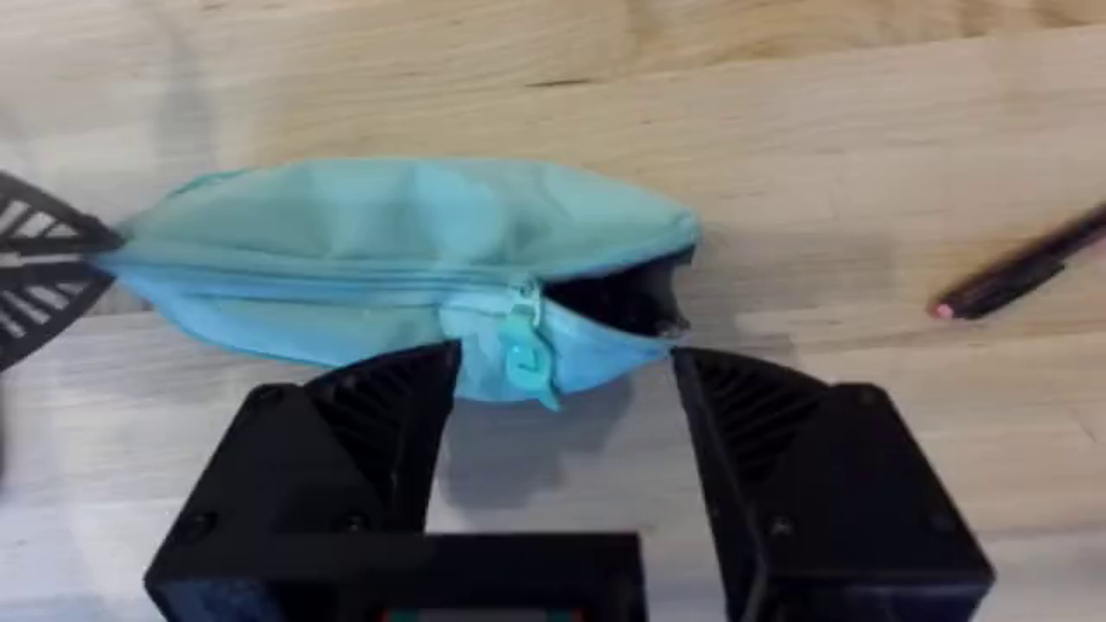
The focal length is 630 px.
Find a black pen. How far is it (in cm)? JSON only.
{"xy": [1030, 266], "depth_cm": 27.6}
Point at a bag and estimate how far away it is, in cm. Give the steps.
Position in the image: (329, 261)
Edges: (129, 221), (674, 307)
Span in the image = √((674 - 129)² + (307 - 221)²) = 552 px
True span ≈ 19.2 cm
Depth = focal length · true span / span in the image = 630 · 19.2 / 552 = 21.9 cm
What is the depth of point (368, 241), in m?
0.227
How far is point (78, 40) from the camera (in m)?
0.313
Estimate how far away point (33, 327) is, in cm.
19.5
